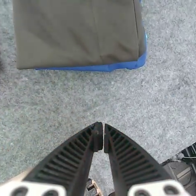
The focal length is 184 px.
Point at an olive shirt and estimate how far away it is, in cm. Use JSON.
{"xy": [76, 30], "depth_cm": 21.2}
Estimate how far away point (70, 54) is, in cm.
21.5
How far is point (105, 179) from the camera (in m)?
0.282
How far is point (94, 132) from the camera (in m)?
0.121
